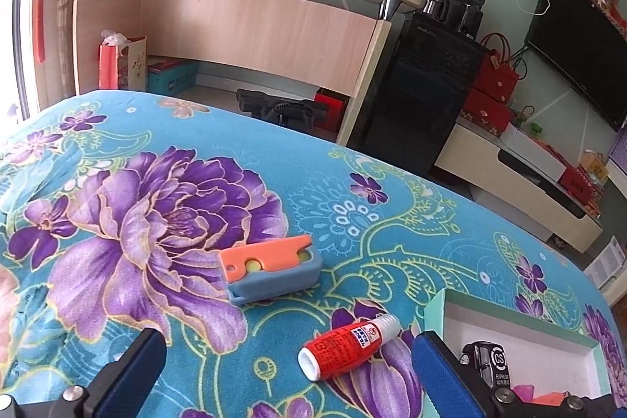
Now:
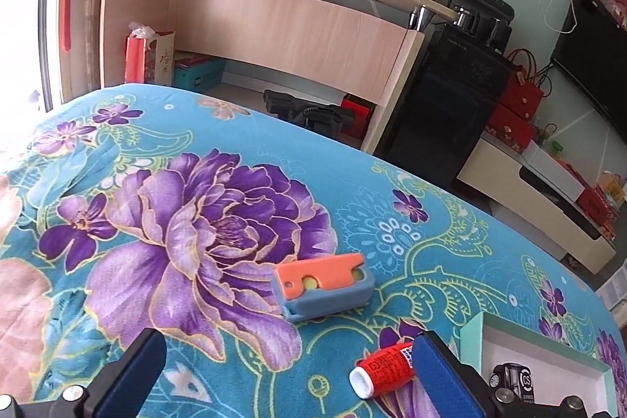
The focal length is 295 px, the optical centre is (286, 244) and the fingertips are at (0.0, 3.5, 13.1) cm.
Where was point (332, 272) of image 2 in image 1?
[276, 254]
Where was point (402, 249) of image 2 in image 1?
[357, 230]
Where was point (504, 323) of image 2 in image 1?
[474, 301]
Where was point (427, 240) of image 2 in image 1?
[386, 221]
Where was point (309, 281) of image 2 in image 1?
[252, 264]
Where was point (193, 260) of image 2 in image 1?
[144, 251]
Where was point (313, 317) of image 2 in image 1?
[259, 299]
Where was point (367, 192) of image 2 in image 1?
[322, 177]
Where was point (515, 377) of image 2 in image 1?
[486, 356]
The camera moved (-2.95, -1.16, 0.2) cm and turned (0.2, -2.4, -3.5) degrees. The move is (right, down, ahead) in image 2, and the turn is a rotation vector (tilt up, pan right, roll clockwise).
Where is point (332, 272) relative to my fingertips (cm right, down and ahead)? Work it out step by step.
In image 1: (276, 254)
Lens distortion: small
With the camera's turn undone = (276, 254) rotated by (-0.2, 2.4, 3.5) degrees = (288, 255)
Shift in x = 288 - 332 = -44 px
Pixels from centre = 288 - 286 = 2 px
Depth = (focal length * move right - pixels from centre * move ahead) / shift = (295 * (-2.95) - 2 * 0.2) / (-44) = (-870.25 - 0.4) / (-44) = -870.65 / (-44) = 19.8 cm
Right of the camera = (x - centre x) * depth / focal length = (332 - 286) * 19.8 / 295 = 3.1 cm
Down from the camera = (y - centre y) * depth / focal length = (272 - 244) * 19.8 / 295 = 1.9 cm
From the fingertips = (right, down, depth) - fingertips = (3.1, 1.9, 19.8) - (0.0, 3.5, 13.1) = (3.1, -1.6, 6.7) cm
Between the fingers? no
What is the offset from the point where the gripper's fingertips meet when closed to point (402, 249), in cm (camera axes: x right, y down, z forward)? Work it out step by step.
In image 1: (357, 230)
Lens distortion: too large to triangulate
Depth ≈ 25.3 cm
Right of the camera ≈ 10.5 cm
Down from the camera ≈ 0.4 cm
From the fingertips = (right, down, depth) - fingertips = (10.5, 0.4, 25.3) - (0.0, 3.5, 13.1) = (10.5, -3.1, 12.2) cm
Between the fingers? no
